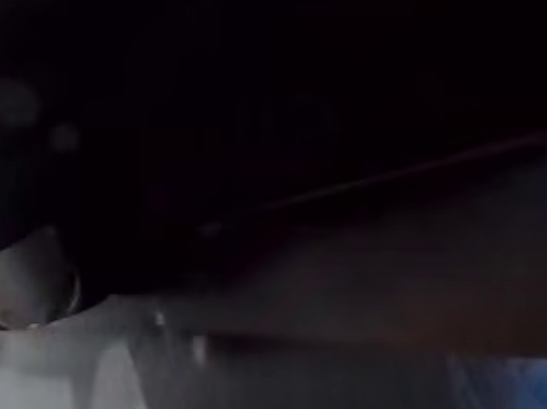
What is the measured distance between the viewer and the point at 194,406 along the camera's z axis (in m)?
0.084

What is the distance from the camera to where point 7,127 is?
0.066 meters

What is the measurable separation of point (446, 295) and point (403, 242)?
0.010 metres

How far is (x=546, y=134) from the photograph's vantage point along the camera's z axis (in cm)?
6.6

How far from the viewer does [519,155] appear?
6.7cm

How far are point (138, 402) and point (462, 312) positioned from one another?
61 millimetres

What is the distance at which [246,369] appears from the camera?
0.080 meters

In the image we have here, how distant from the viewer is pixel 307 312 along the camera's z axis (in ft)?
0.251

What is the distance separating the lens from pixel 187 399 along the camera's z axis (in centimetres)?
8.5

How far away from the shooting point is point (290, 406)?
7.2 centimetres

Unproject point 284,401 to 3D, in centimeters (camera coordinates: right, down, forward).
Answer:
(0.2, 2.7, 7.2)

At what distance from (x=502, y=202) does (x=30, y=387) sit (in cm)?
13.4

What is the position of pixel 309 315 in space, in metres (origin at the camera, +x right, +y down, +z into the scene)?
(0.005, 0.016, 0.076)

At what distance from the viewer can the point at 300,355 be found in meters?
0.074

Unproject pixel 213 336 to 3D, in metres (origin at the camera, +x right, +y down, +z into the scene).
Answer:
(-0.010, 0.022, 0.086)

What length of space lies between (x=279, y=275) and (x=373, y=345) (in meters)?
0.020
